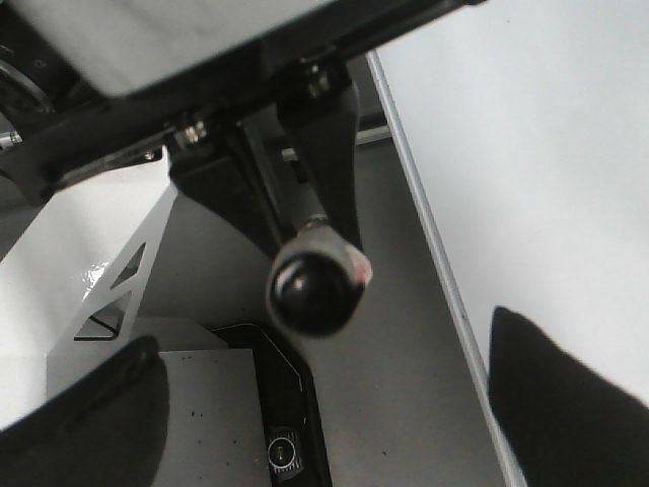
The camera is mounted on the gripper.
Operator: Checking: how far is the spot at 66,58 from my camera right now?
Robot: about 3.8 inches
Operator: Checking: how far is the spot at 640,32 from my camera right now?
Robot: about 13.2 inches
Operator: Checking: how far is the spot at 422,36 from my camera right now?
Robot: about 20.4 inches
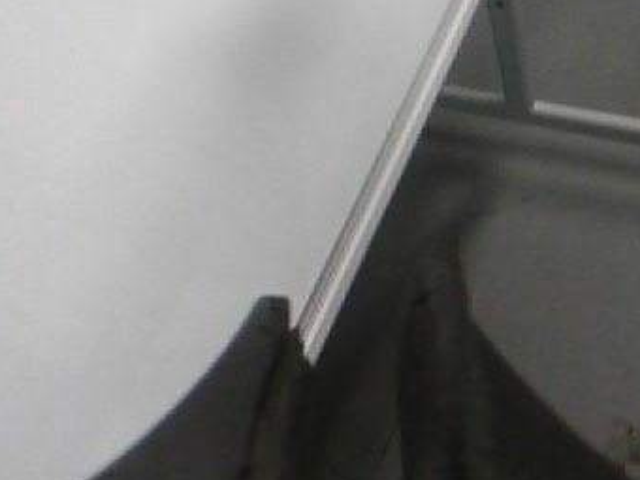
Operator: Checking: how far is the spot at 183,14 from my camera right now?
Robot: about 15.8 inches
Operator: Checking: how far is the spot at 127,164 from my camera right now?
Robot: about 15.1 inches
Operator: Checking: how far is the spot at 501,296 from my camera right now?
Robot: about 50.4 inches
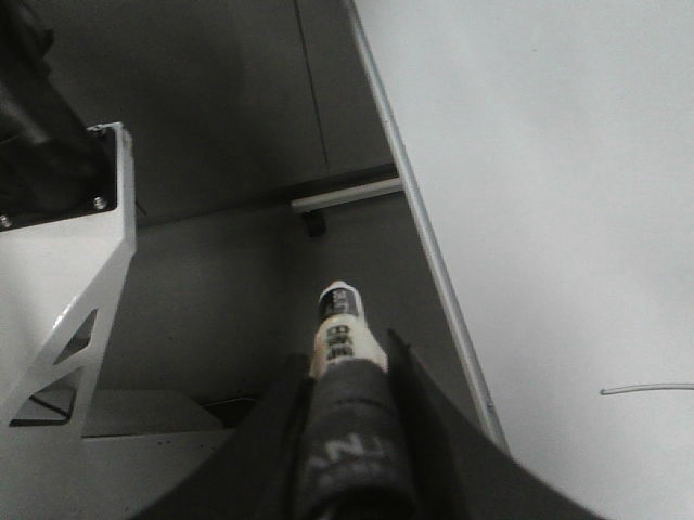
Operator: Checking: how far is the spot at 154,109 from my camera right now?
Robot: about 36.2 inches
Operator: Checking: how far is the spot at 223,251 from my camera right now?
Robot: about 49.0 inches
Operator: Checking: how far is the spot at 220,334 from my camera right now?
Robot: about 45.4 inches
